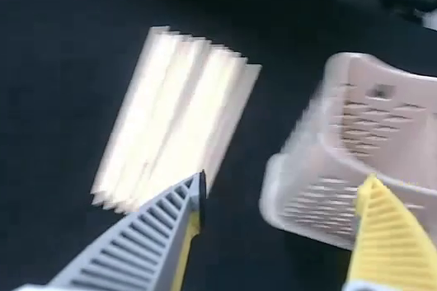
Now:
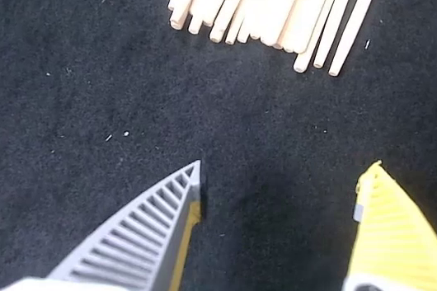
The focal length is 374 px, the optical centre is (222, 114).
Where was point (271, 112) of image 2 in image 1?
hidden
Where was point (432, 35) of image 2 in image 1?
[238, 203]
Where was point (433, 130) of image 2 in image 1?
[235, 254]
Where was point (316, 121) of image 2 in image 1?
hidden
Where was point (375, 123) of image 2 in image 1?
[209, 251]
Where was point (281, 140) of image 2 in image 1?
hidden
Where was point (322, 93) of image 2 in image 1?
hidden
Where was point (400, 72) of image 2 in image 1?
[222, 223]
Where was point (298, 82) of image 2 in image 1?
hidden
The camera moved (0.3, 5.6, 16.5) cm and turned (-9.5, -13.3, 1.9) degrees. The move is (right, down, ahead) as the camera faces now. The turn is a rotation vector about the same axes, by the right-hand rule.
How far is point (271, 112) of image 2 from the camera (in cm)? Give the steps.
In image 1: hidden, so can't triangulate
Depth by eye ≈ 15.8 cm
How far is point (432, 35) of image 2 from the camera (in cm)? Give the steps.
In image 1: (238, 203)
Lens distortion: small
Corrected for the turn = (238, 203) rotated by (9.5, 13.3, -1.9) degrees = (328, 139)
Shift in x = 328 − 432 = -104 px
Pixels from centre = 328 − 222 = 106 px
Depth = (focal length × move right − pixels from centre × move ahead) ÷ shift = (374 × 0.3 − 106 × 16.5) ÷ (-104) = (112.2 − 1749) ÷ (-104) = -1636.8 ÷ (-104) = 15.7 cm
